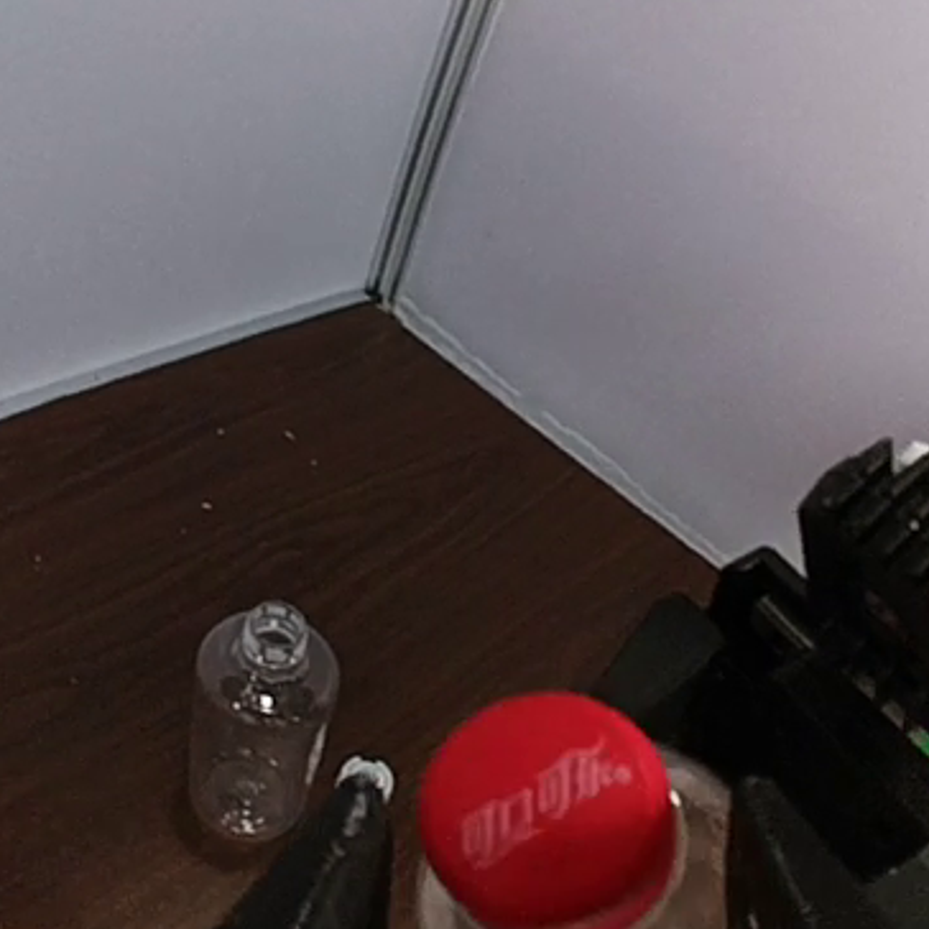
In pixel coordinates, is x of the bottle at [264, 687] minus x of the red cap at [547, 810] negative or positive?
Negative.
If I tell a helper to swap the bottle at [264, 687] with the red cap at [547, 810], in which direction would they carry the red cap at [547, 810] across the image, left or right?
Left.
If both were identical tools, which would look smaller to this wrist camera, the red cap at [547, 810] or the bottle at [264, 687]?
The bottle.
